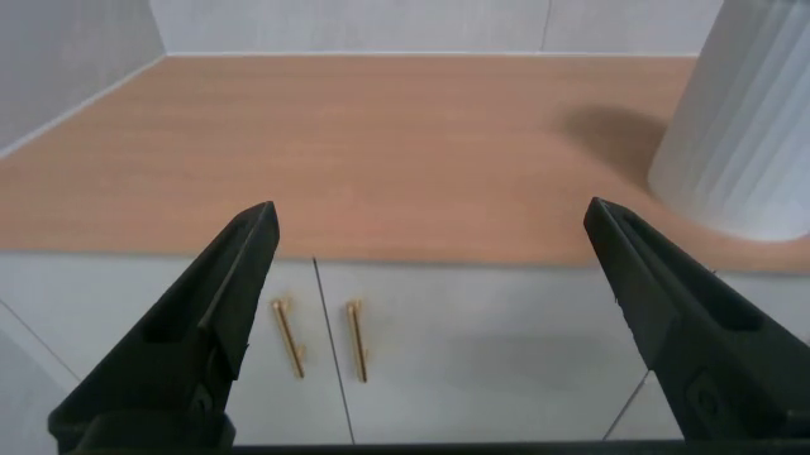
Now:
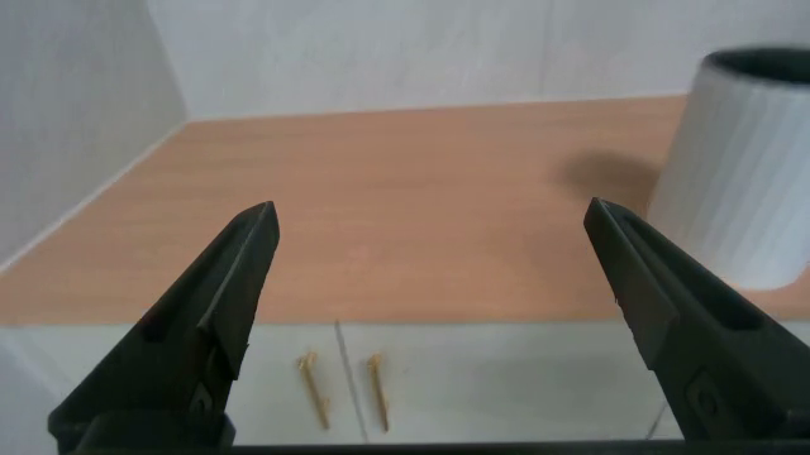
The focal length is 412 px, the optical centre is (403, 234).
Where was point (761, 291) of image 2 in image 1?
[771, 243]
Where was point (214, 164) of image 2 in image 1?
[192, 99]
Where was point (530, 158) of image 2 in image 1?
[530, 108]
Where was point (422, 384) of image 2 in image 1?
[403, 334]
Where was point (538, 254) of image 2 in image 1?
[534, 200]
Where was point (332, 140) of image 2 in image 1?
[320, 82]
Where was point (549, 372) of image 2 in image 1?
[538, 325]
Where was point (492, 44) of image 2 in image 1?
out of view
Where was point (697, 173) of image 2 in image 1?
[714, 112]
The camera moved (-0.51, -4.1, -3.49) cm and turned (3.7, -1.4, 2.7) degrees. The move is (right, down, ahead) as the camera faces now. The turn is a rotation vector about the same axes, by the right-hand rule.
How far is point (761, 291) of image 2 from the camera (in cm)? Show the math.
Match in image 1: (771, 243)
Lens distortion: too large to triangulate
Depth ≈ 43.6 cm
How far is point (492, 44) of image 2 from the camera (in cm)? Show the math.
Match in image 1: out of view, so can't triangulate
Depth ≈ 84.9 cm
